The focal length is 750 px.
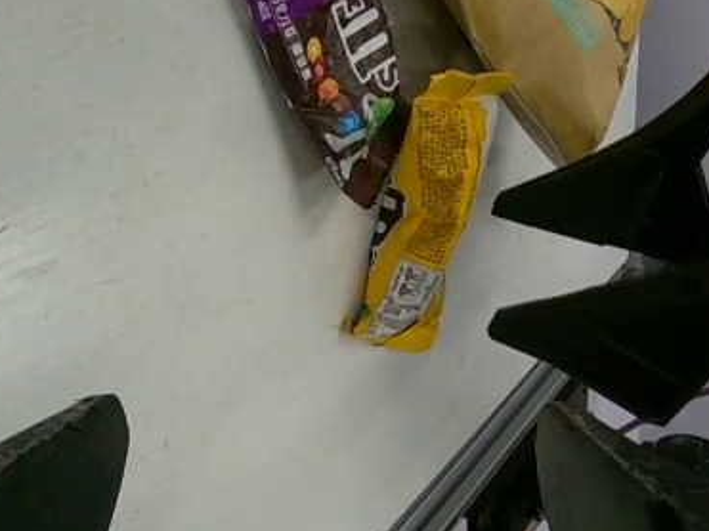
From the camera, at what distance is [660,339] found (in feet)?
0.898

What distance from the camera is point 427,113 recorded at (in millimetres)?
290

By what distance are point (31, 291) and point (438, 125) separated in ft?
0.533

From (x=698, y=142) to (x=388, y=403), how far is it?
0.184m

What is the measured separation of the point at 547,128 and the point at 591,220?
5.0 centimetres

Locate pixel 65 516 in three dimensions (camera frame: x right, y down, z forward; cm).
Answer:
(-4.6, 4.0, 11.7)

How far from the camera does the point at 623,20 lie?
0.365 m

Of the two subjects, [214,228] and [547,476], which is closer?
[547,476]

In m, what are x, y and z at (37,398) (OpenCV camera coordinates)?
(-0.088, 0.037, 0.205)

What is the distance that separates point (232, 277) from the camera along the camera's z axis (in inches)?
10.33

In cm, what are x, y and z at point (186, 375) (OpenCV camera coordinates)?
(-5.7, 3.7, 25.1)

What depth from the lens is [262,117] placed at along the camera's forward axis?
265 millimetres

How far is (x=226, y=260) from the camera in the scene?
0.852 ft

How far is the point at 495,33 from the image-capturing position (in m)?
0.317

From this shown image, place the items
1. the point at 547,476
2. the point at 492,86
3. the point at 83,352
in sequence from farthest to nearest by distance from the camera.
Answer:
the point at 492,86 > the point at 83,352 > the point at 547,476

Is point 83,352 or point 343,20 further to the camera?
point 343,20

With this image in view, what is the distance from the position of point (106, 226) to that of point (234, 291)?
0.195ft

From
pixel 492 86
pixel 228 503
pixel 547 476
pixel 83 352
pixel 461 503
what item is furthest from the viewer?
pixel 461 503

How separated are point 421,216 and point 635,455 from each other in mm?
214

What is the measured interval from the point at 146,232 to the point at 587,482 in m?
0.158

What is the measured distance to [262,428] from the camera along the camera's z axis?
0.288 meters

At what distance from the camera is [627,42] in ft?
1.231

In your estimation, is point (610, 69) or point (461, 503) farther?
point (461, 503)
